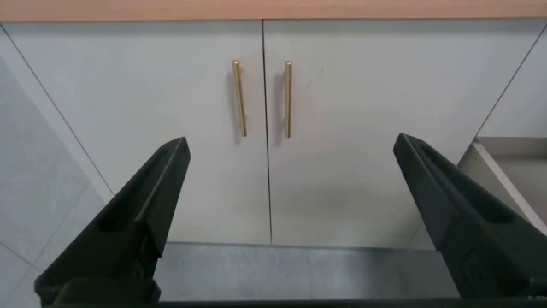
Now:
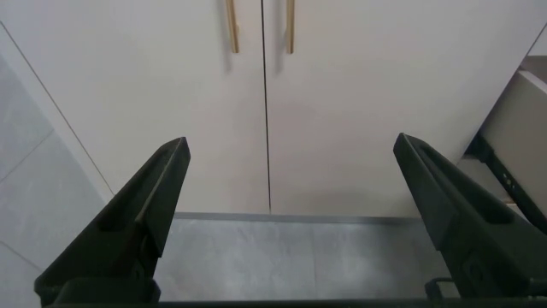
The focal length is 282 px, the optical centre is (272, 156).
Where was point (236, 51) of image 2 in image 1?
[244, 135]
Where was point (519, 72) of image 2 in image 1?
[475, 144]
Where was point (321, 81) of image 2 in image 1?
[313, 152]
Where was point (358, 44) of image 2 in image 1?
[342, 128]
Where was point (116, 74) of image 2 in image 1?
[146, 144]
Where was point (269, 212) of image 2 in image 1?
[270, 242]
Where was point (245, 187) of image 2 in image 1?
[250, 225]
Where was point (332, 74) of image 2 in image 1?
[322, 147]
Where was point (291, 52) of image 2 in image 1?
[288, 136]
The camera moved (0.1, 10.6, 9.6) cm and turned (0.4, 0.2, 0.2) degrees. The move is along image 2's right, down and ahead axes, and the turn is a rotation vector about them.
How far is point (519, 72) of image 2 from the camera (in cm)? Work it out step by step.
Same point in image 1: (475, 144)
Lens distortion: small
With the camera's turn undone = (475, 144) rotated by (-0.4, -0.2, -0.2) degrees = (473, 145)
Parallax in y = 145 − 72 = 73 px
Pixels from centre = 145 − 156 = -11 px
Depth = (focal length × move down − pixels from centre × move ahead) / parallax = (282 × 10.6 − (-11) × 9.6) / 73 = (2989.2 − (-105.6)) / 73 = 3094.8 / 73 = 42.4 cm
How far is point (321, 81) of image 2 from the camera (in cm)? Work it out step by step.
Same point in image 1: (313, 152)
Lens distortion: small
With the camera's turn undone = (313, 152) rotated by (-0.4, -0.2, -0.2) degrees = (312, 154)
Parallax in y = 154 − 81 = 73 px
Pixels from centre = 154 − 156 = -2 px
Depth = (focal length × move down − pixels from centre × move ahead) / parallax = (282 × 10.6 − (-2) × 9.6) / 73 = (2989.2 − (-19.2)) / 73 = 3008.4 / 73 = 41.2 cm
